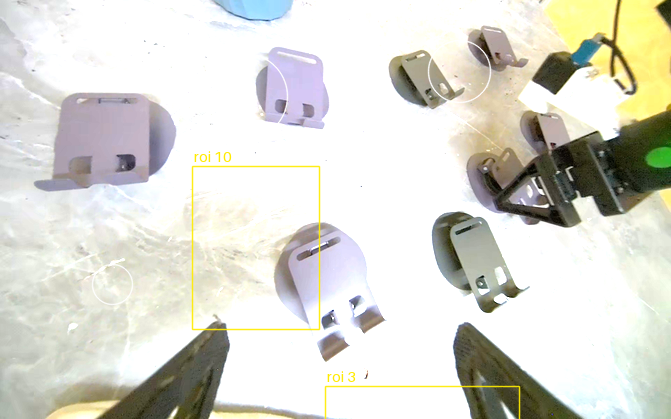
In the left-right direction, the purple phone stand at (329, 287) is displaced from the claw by 0.7 cm left.
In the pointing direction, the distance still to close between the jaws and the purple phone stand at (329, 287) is 8.3 cm.
